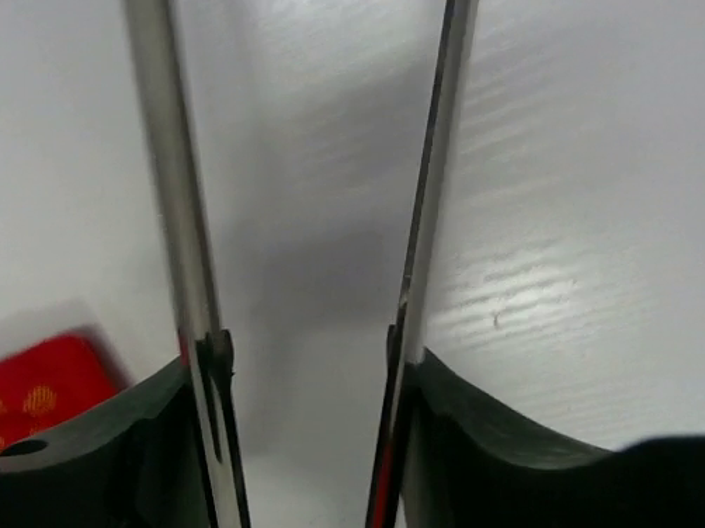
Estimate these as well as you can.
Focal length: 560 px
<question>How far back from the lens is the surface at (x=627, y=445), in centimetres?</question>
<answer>18.1 centimetres</answer>
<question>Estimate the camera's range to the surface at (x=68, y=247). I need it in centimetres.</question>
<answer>16.3 centimetres</answer>
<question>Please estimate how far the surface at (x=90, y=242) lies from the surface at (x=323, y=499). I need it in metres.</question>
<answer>0.117 metres</answer>
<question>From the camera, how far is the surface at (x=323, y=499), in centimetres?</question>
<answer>19.4 centimetres</answer>
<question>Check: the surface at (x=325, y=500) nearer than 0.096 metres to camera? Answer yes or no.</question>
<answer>no</answer>
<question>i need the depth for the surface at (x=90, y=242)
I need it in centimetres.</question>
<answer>16.2 centimetres</answer>
